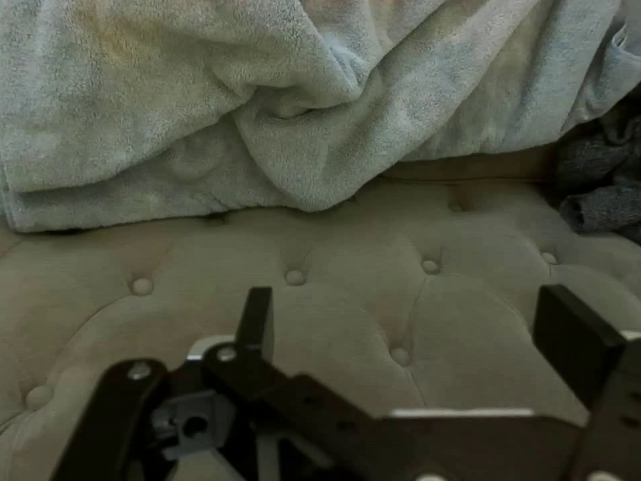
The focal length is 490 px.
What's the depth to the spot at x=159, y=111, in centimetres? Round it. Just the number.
45
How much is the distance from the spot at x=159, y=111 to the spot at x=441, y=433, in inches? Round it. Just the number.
17
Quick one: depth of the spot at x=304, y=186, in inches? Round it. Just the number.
21
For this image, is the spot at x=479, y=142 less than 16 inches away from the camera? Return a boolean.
False
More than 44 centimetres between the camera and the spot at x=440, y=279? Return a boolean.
True
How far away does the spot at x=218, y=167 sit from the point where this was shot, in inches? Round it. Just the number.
21
